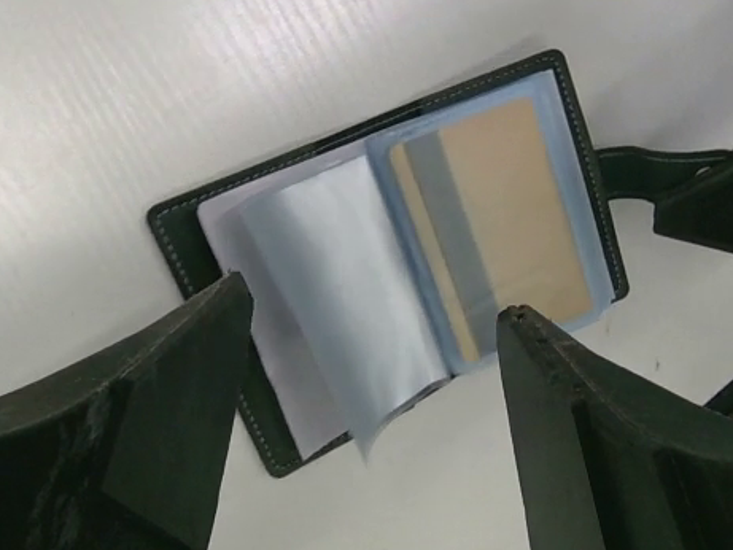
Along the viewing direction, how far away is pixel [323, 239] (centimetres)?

21.3 cm

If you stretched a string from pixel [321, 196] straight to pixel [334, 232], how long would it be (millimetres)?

13 mm

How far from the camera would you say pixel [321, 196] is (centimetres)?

21.2 cm

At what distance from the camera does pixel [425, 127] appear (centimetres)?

21.4 cm

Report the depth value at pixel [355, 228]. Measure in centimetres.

21.7 cm

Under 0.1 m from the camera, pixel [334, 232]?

no

